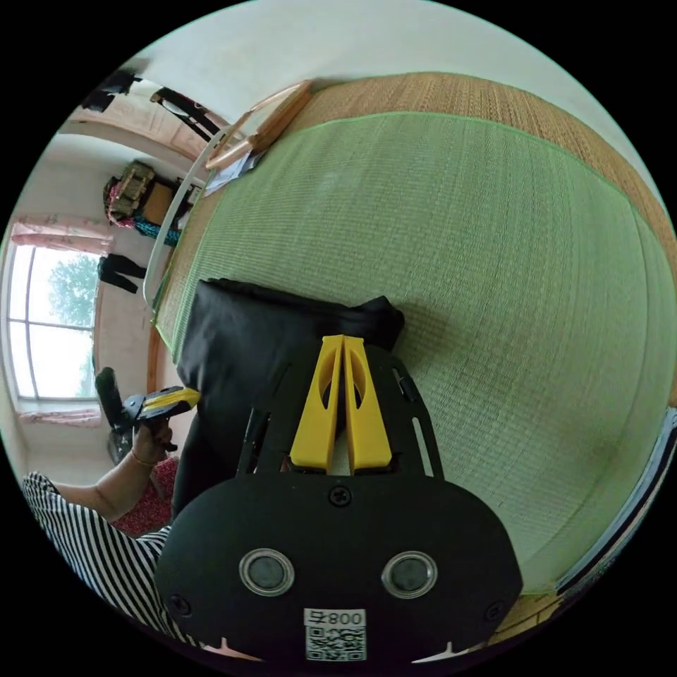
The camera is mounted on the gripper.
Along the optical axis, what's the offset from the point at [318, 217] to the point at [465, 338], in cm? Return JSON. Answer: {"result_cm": -8.2}
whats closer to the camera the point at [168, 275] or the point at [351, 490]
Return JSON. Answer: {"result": "point at [351, 490]"}
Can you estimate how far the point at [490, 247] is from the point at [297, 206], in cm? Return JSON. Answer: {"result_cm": 27.5}
